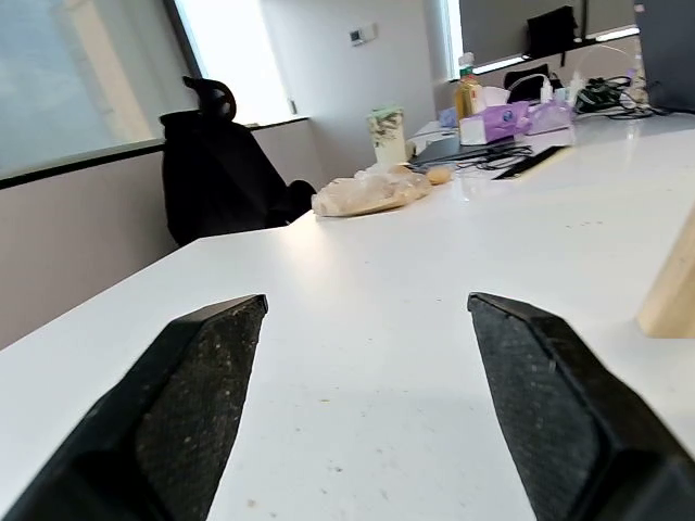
The range from the camera to the surface at (432, 188) is 571 millimeters.
From the viewpoint, the surface at (377, 267) is farther than the surface at (298, 485) by approximately 187 millimeters.
Along the camera's viewing axis, the surface at (358, 405) is 185 millimeters out.
Behind the surface at (416, 364), at a greater camera distance, sits the surface at (504, 114), by 500 millimeters.
